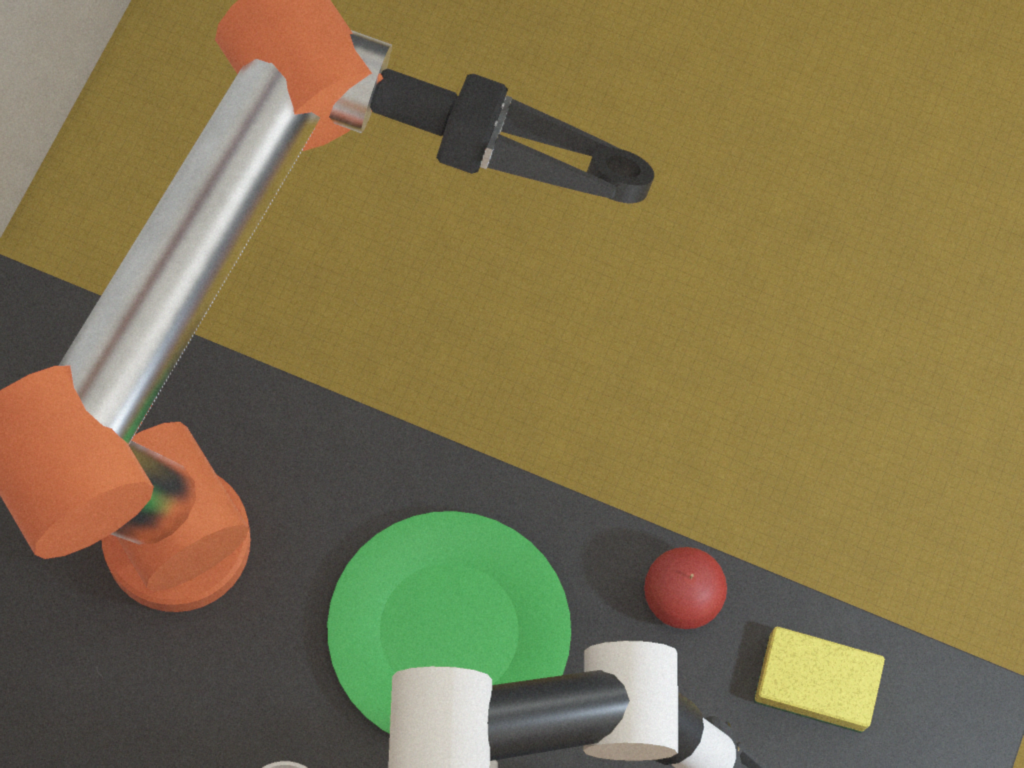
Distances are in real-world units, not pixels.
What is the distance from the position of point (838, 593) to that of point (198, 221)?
1404 mm

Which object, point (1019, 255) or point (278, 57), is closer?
point (278, 57)

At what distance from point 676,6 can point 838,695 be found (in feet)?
4.793

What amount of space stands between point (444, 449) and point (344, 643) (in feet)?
0.716

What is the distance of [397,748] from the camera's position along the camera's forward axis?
1.588m

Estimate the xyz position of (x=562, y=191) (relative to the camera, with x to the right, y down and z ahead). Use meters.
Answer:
(0.072, -0.274, 3.120)

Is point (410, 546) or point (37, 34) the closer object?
point (410, 546)

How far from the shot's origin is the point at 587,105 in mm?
3170

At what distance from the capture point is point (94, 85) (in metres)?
3.134

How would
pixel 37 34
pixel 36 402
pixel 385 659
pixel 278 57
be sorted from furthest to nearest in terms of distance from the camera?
pixel 37 34, pixel 385 659, pixel 278 57, pixel 36 402

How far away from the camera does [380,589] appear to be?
2.081 meters

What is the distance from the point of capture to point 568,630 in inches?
81.53

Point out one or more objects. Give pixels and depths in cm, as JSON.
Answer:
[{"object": "plate", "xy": [445, 607], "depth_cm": 208.2}]

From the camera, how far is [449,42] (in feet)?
10.473

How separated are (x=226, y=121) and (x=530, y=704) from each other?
0.561 metres

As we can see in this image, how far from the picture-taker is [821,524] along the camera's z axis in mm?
2971

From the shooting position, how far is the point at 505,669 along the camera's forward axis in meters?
2.065

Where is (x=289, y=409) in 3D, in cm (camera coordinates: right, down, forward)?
(-21.8, 2.5, 214.5)
